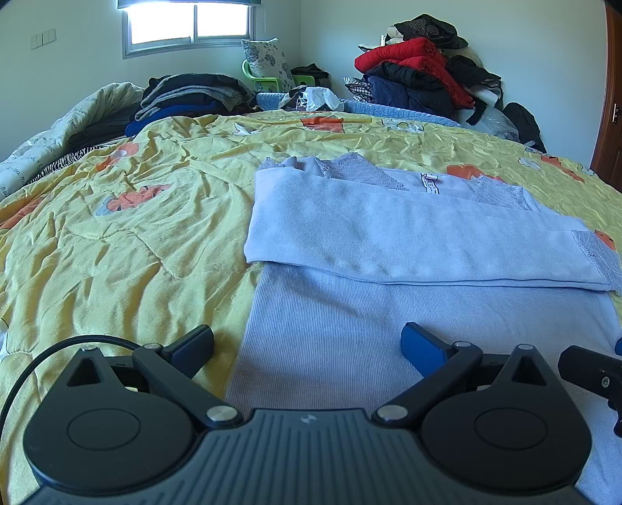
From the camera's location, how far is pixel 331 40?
2.05 m

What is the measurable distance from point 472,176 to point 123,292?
1.321 feet

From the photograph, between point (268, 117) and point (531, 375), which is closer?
point (531, 375)

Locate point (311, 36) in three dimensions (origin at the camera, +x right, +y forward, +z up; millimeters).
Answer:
(35, 2149, 2082)

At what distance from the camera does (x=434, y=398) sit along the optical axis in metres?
0.06

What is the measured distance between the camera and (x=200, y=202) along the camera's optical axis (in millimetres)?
262

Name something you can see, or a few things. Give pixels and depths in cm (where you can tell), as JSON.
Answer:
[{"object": "rolled quilt", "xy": [58, 131]}, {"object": "yellow bedspread", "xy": [116, 241], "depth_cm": 21.1}]

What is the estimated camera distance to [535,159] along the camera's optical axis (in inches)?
19.29

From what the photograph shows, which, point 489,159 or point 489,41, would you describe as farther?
point 489,41

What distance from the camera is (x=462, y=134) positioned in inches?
21.96

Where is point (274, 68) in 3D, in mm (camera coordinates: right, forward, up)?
(-245, 1787, 1389)

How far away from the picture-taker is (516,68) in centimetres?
124.8

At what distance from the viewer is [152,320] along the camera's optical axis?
15.0cm

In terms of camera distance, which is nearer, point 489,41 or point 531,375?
point 531,375

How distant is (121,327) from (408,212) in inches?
9.17

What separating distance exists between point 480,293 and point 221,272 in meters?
0.17

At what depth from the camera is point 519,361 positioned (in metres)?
0.07

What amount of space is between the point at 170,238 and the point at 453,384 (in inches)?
8.58
